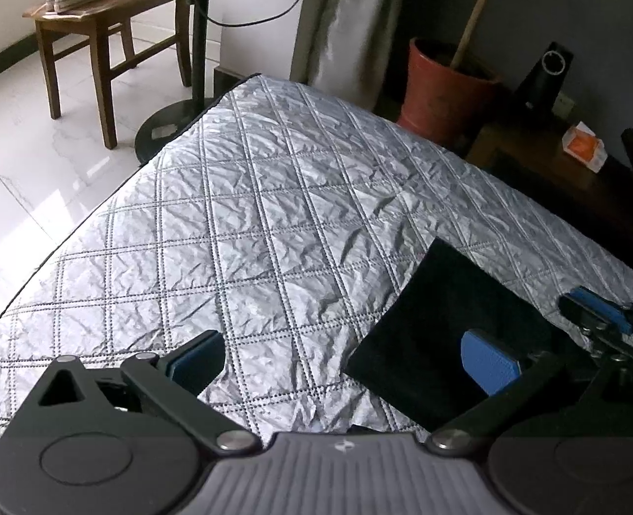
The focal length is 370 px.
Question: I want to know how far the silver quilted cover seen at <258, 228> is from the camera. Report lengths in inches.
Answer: about 13.0 in

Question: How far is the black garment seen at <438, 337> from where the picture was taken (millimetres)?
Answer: about 290 mm

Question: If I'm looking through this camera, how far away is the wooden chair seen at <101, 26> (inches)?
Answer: about 24.0 in

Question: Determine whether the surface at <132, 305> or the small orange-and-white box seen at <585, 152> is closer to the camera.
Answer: the surface at <132, 305>

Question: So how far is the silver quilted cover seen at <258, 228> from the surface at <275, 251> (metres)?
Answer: about 0.028 m

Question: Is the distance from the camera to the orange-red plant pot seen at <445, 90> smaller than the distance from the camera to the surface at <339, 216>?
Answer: nope

